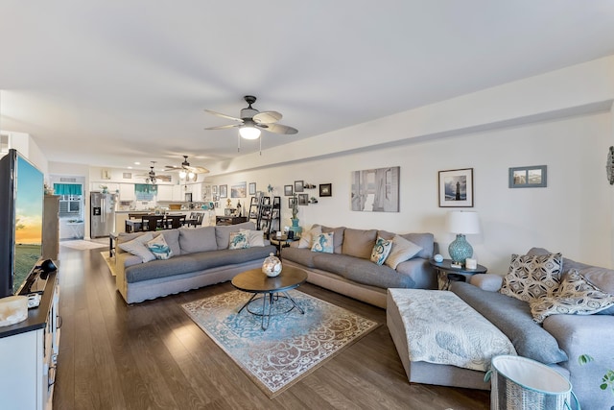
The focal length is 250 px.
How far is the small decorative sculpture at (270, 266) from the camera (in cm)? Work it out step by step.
Endpoints: (271, 252), (271, 277)
Physical span ≈ 30.7 cm
Span in the image = 277 - 252 = 25 px
Depth = focal length · physical span / span in the image = 250 · 30.7 / 25 = 307.0 cm
